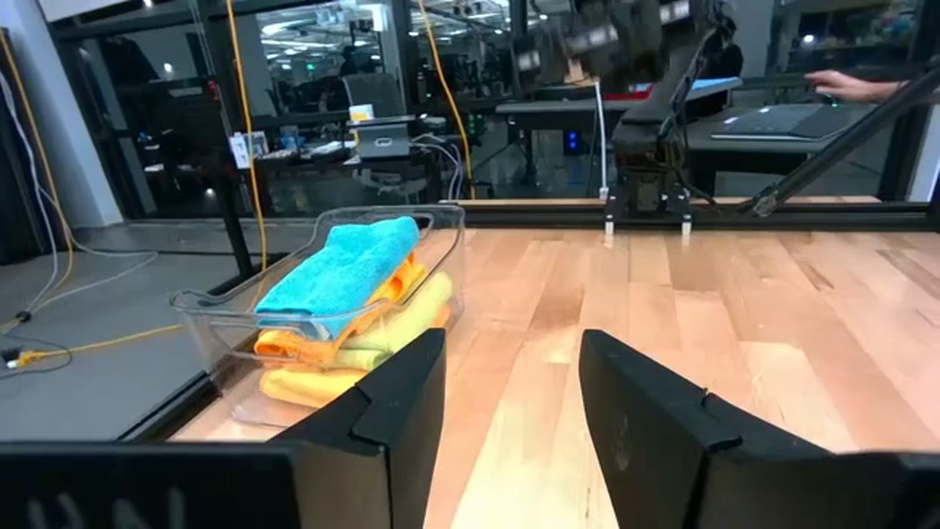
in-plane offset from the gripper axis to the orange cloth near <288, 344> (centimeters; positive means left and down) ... [15, 12]
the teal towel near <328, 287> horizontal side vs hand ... left
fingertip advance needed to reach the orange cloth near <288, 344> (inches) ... 9
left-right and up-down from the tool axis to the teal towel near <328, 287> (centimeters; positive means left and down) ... [13, 9]
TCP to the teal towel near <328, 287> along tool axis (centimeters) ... 26
